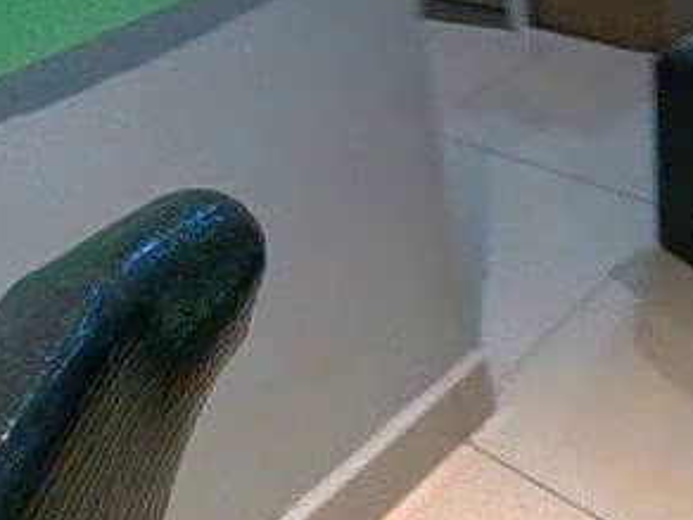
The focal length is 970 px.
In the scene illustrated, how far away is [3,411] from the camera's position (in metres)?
0.069

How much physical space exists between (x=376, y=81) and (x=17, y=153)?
327mm

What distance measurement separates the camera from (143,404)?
0.266ft

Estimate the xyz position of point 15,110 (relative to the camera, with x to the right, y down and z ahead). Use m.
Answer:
(-0.209, -0.096, 0.636)

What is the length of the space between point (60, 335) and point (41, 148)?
2.015 feet

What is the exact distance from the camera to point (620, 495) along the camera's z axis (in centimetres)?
101.4

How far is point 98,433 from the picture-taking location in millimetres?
74

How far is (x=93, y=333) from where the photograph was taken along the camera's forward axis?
7.5 cm

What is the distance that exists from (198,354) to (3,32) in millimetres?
571

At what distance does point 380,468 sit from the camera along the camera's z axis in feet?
3.369

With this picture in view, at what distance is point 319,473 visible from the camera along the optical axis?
3.215ft

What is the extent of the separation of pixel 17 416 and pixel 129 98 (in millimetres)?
644

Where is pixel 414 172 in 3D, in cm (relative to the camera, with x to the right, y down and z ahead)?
(6.6, -8.5, 92.7)

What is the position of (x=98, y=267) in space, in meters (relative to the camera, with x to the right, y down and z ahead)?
(-0.020, 0.000, 0.083)

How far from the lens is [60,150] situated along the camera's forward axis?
26.27 inches

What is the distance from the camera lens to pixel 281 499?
37.60 inches
